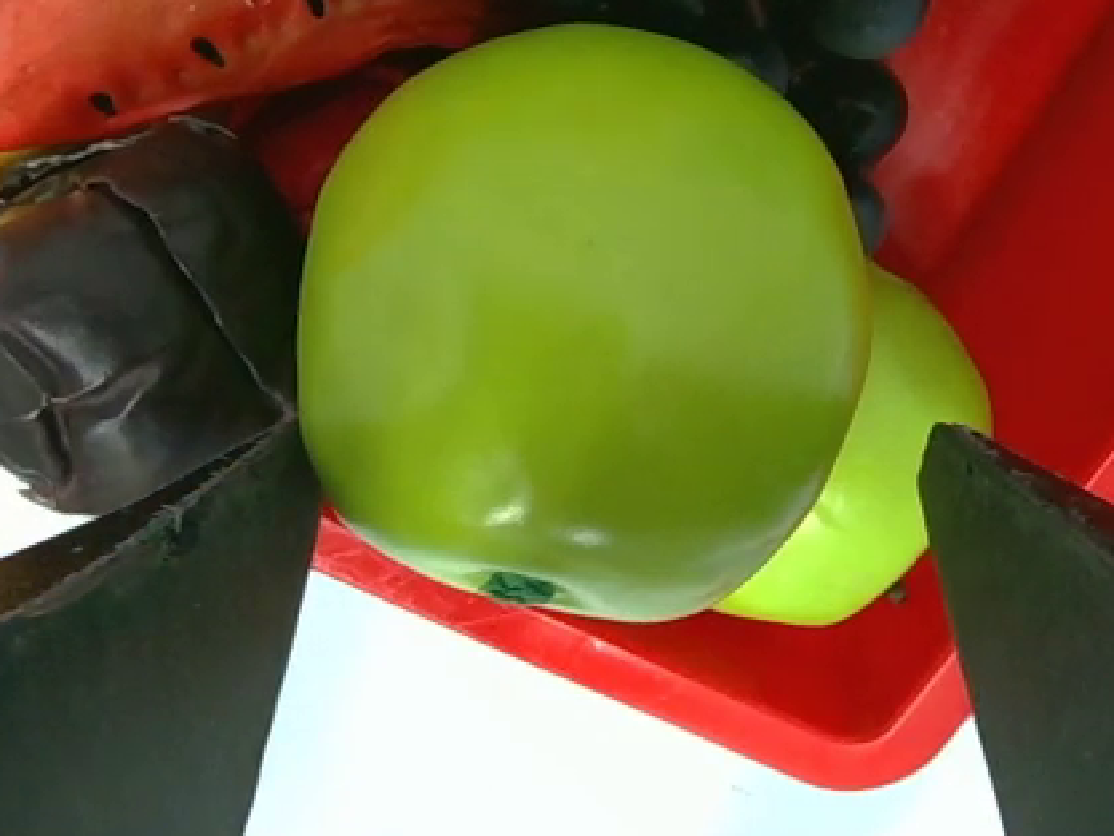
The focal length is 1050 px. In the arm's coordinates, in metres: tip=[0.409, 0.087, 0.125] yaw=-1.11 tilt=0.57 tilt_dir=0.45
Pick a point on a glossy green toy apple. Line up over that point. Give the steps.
Glossy green toy apple: pixel (583, 335)
Where the gripper would land: (620, 440)
Error right in the picture ~ -0.003 m
Error up in the picture ~ 0.025 m
Picture right, in the arm's axes = (cos(yaw), sin(yaw)) = (cos(-1.11), sin(-1.11)) = (0.445, -0.896)
Picture up, in the arm's axes = (-sin(yaw), cos(yaw)) = (0.896, 0.445)
Move = error right * picture right + error up * picture up = -0.003 * (0.445, -0.896) + 0.025 * (0.896, 0.445) = (0.021, 0.014) m
New position = tip + move = (0.409, 0.087) + (0.021, 0.014) = (0.430, 0.101) m
Distance to move = sqrt(0.021**2 + 0.014**2) = 0.025 m
Already lined up (within 0.02 m)? 0.025 >= 0.02, so no
